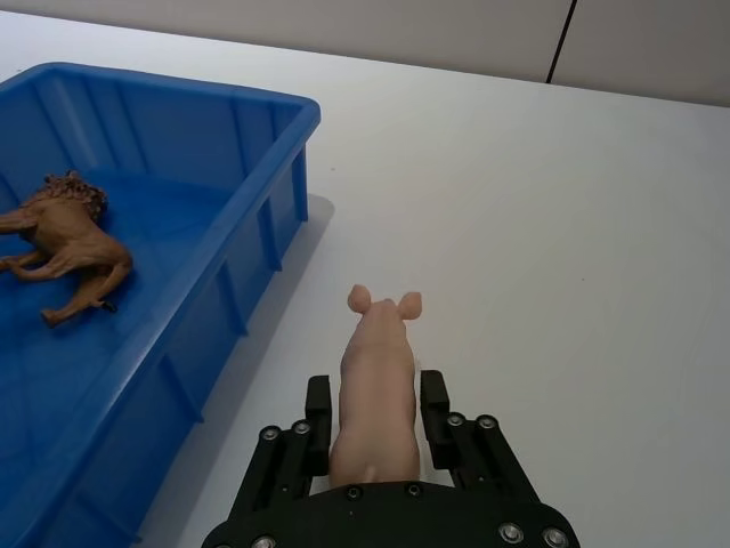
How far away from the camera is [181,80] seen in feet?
0.868

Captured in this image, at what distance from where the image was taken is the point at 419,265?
277mm

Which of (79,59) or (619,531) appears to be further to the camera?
(79,59)

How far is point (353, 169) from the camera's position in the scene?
346 mm

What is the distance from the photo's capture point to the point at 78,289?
0.739 ft

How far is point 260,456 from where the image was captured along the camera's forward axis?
0.136 metres

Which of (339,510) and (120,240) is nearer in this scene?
(339,510)

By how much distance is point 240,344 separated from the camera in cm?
22.5

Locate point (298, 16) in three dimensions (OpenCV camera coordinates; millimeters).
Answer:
(-70, -279, 482)

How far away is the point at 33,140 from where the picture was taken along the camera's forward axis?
268 millimetres

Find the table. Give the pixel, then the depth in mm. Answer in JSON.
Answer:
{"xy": [548, 228], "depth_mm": 308}

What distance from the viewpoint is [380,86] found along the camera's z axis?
44.3 centimetres

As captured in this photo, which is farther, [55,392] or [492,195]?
[492,195]

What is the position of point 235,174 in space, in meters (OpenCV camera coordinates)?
(-0.084, -0.066, 0.294)

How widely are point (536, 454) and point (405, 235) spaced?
0.500 ft

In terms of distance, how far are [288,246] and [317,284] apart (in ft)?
0.116

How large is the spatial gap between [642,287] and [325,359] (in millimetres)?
199

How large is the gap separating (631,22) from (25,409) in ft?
1.801
